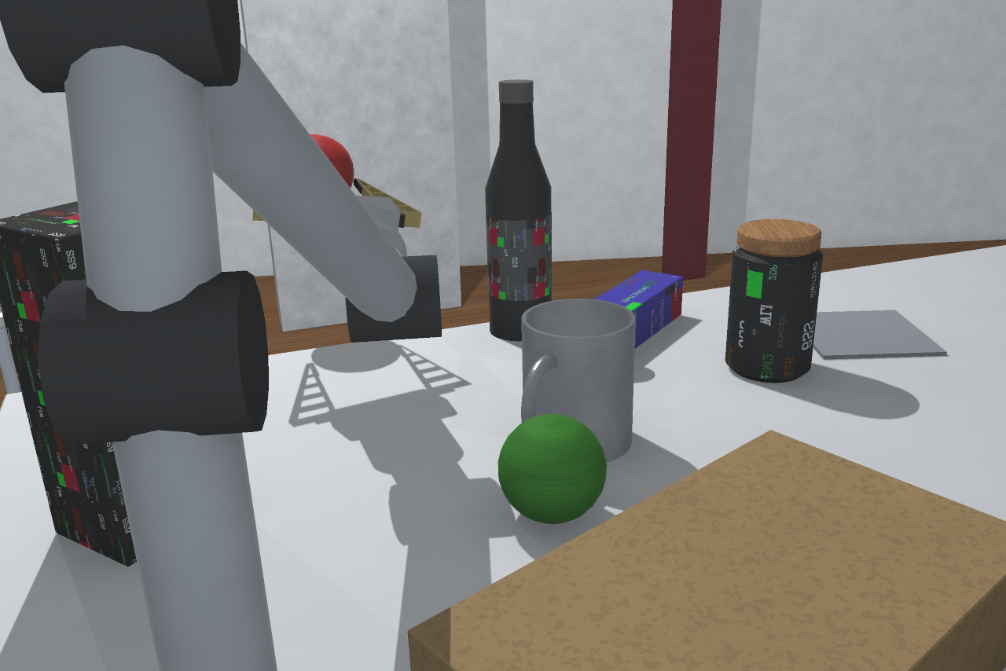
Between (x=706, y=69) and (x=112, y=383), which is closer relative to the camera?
(x=112, y=383)

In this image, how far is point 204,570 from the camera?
1.034ft

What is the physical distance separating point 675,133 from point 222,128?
110.96 inches

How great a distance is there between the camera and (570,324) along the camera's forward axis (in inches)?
26.27

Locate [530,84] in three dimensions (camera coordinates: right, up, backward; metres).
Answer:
(0.023, 0.216, -0.778)

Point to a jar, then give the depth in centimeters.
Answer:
[773, 299], 71.2 centimeters

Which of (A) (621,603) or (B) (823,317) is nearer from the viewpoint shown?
(A) (621,603)

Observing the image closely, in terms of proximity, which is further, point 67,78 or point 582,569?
point 582,569

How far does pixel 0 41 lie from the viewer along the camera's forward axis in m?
2.965

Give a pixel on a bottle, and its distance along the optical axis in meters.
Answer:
(517, 216), 0.799 meters

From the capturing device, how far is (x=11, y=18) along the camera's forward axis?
0.870 feet

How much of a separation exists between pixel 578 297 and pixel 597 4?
1.003 m

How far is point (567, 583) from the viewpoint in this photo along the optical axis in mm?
397

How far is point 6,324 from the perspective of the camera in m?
0.512

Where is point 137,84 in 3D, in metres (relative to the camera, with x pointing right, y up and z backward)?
(-0.111, 0.076, -0.276)

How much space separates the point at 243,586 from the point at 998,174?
12.225 feet

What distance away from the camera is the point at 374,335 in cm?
59.0

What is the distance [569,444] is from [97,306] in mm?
305

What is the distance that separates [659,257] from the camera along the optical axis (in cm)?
341.3
